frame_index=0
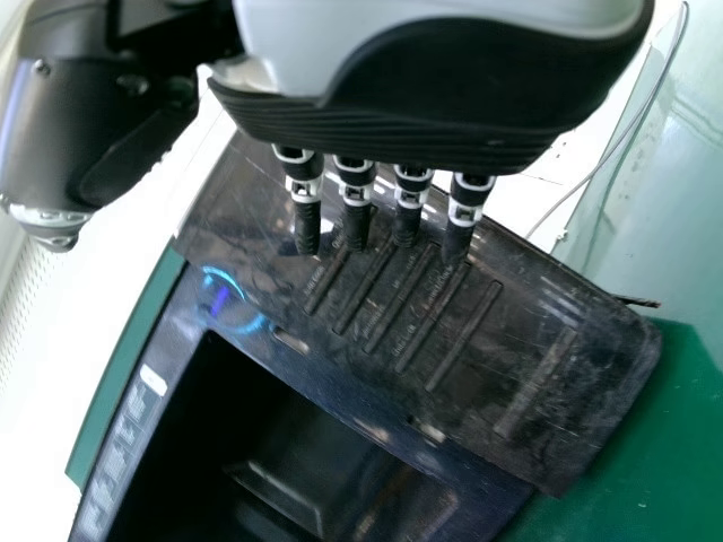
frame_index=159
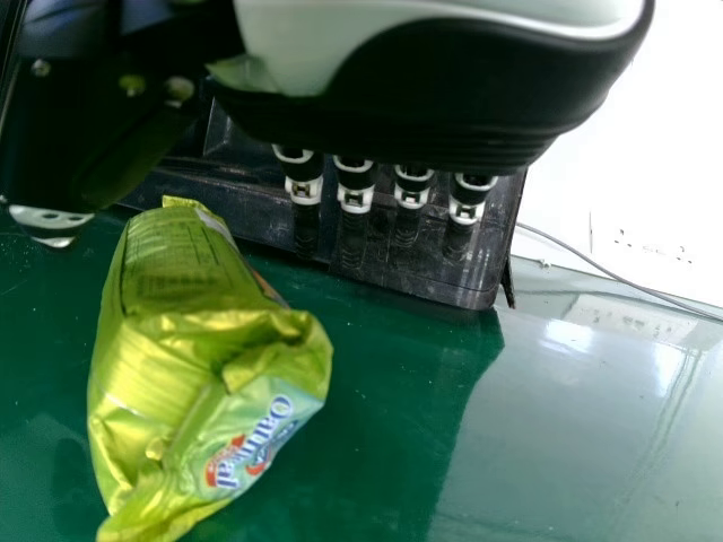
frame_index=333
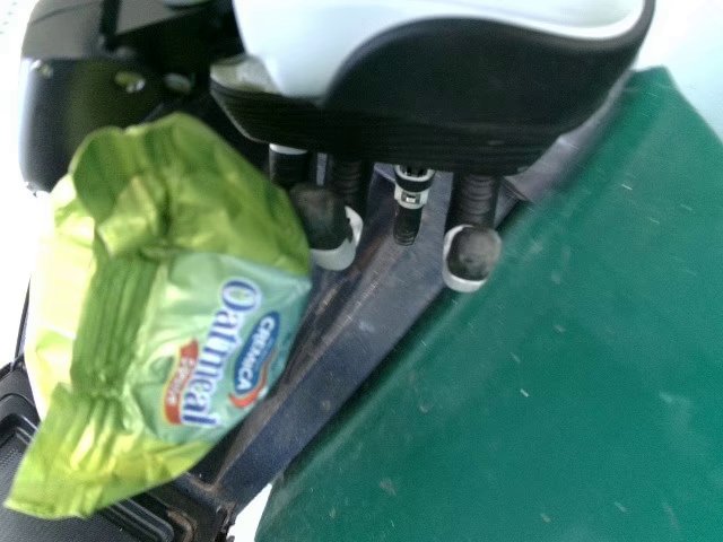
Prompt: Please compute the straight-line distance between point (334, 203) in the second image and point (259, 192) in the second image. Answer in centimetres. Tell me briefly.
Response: approx 5.7 cm

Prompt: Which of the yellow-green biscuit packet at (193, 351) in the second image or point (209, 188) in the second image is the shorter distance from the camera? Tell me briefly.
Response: The yellow-green biscuit packet at (193, 351) in the second image is in front.

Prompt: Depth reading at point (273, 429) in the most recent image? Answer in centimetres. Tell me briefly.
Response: It's 23.7 cm away.

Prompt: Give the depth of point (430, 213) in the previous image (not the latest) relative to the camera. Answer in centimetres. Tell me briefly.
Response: Its depth is about 22.4 cm.

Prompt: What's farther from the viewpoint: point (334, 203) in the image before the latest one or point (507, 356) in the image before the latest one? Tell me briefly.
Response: Point (334, 203) in the image before the latest one is deeper.

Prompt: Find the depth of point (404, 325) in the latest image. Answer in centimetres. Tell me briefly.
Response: About 21.9 cm.

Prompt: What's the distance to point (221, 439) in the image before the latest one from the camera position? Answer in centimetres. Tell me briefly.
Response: Around 7.0 cm.

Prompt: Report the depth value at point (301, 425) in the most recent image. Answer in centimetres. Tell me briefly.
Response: That's 23.7 cm.

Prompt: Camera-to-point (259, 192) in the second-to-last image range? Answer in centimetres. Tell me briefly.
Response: Depth: 26.7 cm.

